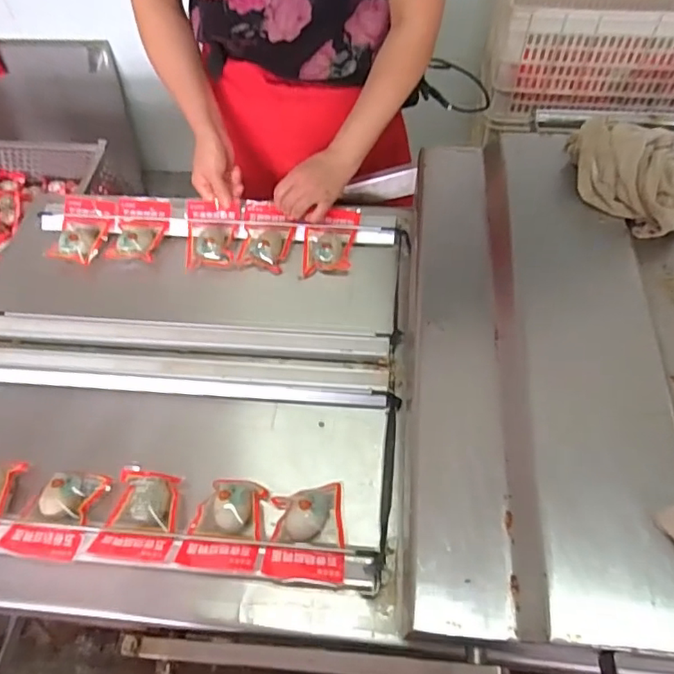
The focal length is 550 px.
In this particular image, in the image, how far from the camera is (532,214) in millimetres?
767

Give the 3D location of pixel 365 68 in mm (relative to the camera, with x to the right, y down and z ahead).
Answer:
(48, -448, 920)

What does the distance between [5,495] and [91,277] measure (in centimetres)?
40.7

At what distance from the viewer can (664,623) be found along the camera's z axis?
47.6 centimetres

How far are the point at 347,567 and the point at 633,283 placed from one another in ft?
1.602

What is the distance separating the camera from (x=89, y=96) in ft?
7.072

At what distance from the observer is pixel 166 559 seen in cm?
64.2

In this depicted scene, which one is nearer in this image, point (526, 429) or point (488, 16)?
point (526, 429)

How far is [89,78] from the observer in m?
2.116

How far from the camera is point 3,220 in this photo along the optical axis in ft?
4.964

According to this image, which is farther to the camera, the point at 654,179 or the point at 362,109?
the point at 362,109

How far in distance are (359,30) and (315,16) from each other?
122mm

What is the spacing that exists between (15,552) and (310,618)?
363 millimetres

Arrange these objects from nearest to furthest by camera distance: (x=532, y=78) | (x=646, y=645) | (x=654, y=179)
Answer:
(x=646, y=645)
(x=654, y=179)
(x=532, y=78)

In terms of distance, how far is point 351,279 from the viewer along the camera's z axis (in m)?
0.948

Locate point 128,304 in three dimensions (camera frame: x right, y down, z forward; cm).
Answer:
(-37.4, -5.8, 99.2)

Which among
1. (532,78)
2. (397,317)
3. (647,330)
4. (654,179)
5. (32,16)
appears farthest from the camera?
(32,16)

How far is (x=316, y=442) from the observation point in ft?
2.508

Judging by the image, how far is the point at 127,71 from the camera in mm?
2116

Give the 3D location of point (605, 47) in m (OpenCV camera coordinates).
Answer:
(0.707, -0.764, 1.458)

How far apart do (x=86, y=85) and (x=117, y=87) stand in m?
0.115

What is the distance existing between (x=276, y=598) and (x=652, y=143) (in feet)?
2.553

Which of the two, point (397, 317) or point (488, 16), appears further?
point (488, 16)
